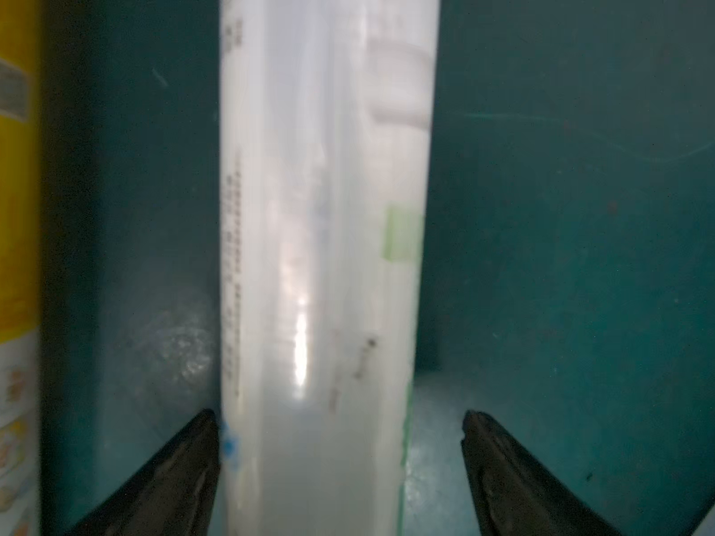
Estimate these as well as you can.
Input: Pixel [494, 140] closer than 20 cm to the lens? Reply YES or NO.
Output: YES.
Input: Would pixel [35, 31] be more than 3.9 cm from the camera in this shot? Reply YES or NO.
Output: YES.
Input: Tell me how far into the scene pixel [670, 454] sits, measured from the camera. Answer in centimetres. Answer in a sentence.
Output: From where the picture was taken, pixel [670, 454] is about 13.1 cm away.
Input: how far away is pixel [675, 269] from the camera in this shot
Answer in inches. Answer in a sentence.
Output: Relative to the camera, pixel [675, 269] sits at a depth of 4.7 in.
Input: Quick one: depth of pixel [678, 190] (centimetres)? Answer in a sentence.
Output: Pixel [678, 190] is at a depth of 11.5 cm.
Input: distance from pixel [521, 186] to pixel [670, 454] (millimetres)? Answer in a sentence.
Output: Pixel [521, 186] and pixel [670, 454] are 127 mm apart.
